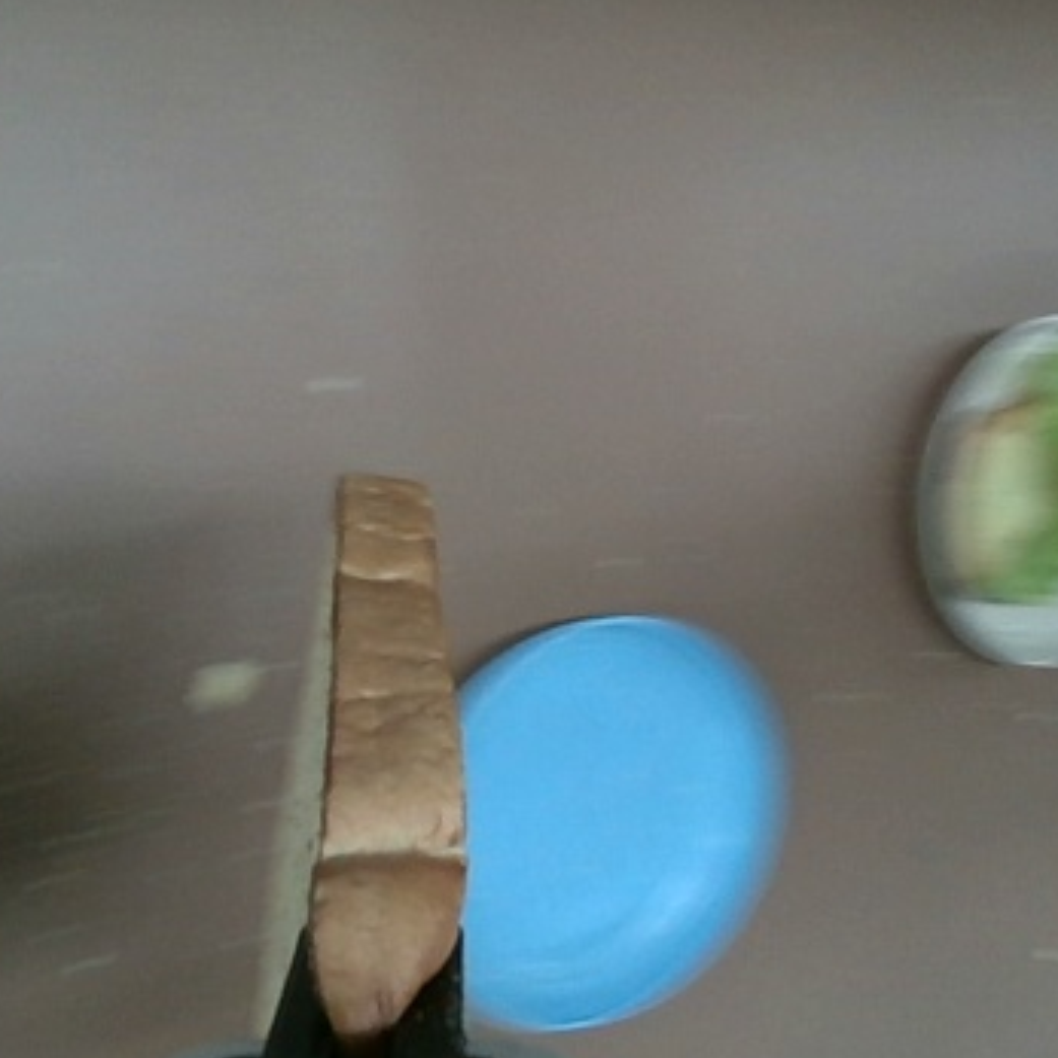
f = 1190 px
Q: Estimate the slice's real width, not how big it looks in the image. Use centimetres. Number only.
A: 1.8
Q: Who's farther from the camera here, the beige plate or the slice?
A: beige plate
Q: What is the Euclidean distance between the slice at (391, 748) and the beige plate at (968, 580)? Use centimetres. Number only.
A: 55.3
